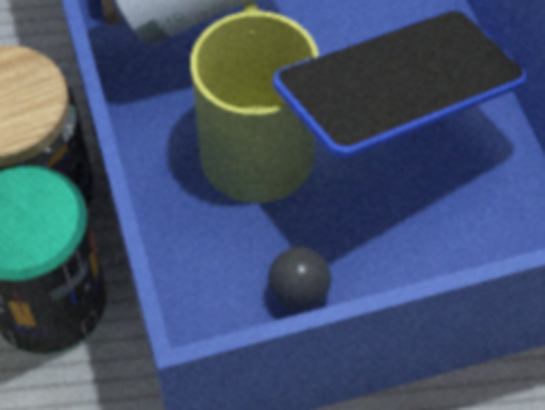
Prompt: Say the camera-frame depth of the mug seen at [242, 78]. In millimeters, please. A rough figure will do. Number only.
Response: 816

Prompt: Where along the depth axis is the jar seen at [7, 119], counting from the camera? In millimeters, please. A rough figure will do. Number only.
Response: 716

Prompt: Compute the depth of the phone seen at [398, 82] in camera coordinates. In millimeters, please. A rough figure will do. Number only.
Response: 730

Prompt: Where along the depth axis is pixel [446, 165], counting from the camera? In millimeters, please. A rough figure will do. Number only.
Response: 827

